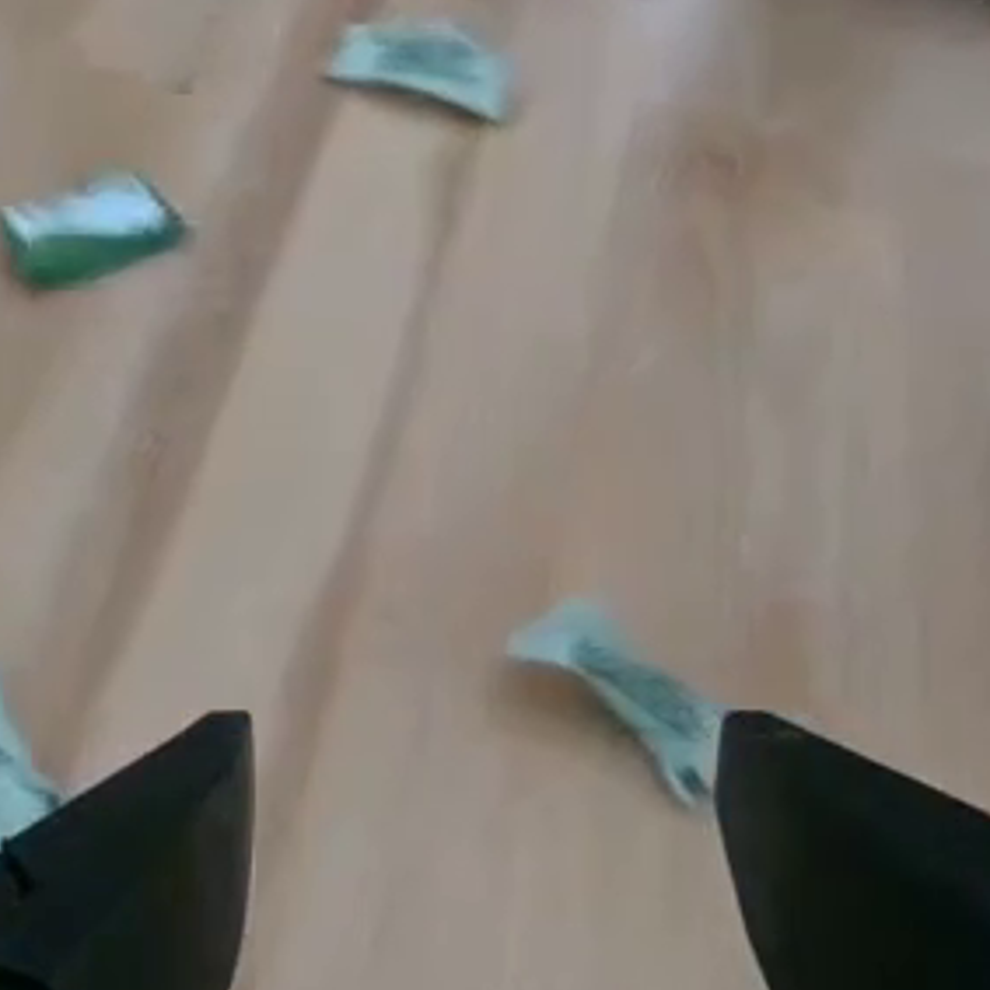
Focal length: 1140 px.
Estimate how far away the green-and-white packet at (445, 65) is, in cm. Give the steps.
Real size ~ 5.9 cm
Endpoints: (342, 39), (508, 81)
Apparent size = sqrt((508 - 342)**2 + (81 - 39)**2) = 171 px
Distance = focal length * real size / apparent size = 1140 * 5.9 / 171 = 39.3 cm
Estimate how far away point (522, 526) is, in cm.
28.9
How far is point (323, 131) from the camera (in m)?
0.362
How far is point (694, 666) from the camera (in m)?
0.272
